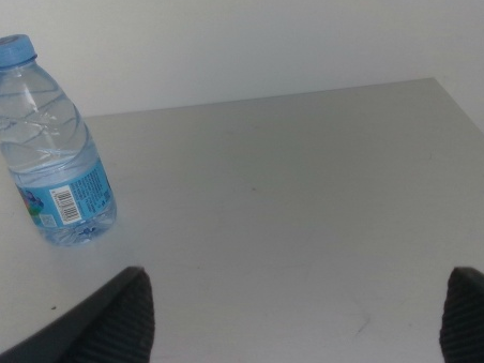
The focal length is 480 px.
Depth estimate for the blue cap, please. Report lengths in cm.
Answer: 33.0
Which horizontal and vertical shift centers the end effector on the blue cap (cm)? Positive means left and up.
Answer: +18.7, +3.2
The bottle: how far in front of the fingers, along the direction the hand points (cm)?
Answer: 23.9
In which direction and by how much should the end effector translate sideways to align with the bottle (cm)? Count left as positive.
Answer: +17.2
